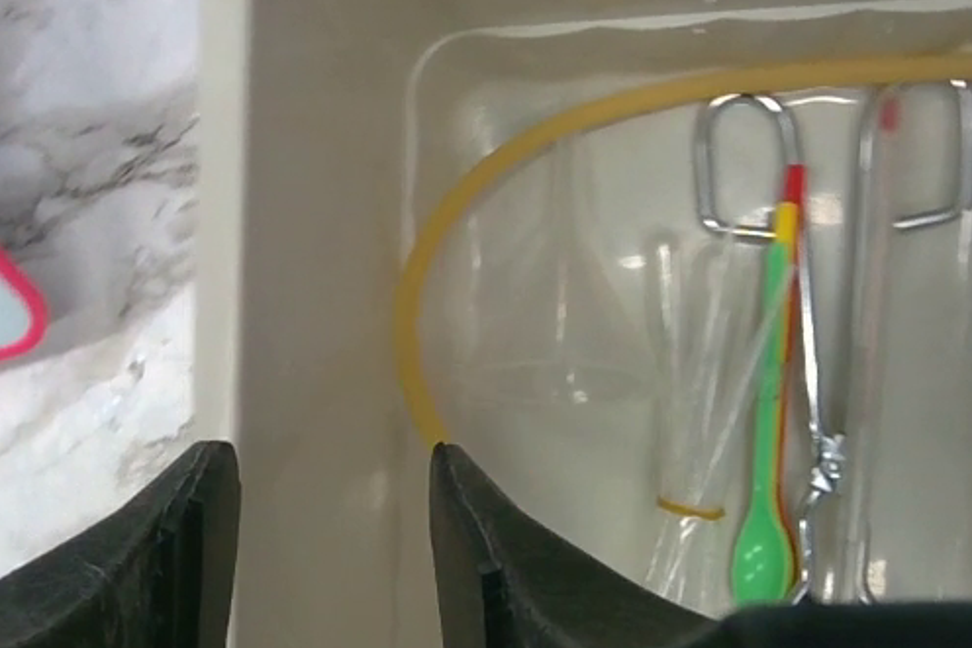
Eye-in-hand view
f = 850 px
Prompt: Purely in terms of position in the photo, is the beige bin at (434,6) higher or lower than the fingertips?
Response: The beige bin at (434,6) is higher in the photo.

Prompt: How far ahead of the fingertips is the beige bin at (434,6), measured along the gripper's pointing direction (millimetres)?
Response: Close to 142 millimetres.

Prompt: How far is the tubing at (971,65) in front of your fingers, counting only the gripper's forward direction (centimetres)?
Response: Approximately 13.7 centimetres.

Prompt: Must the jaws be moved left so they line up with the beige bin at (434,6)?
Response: no

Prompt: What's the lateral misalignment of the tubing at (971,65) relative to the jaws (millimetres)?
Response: My estimate is 181 millimetres to the right.

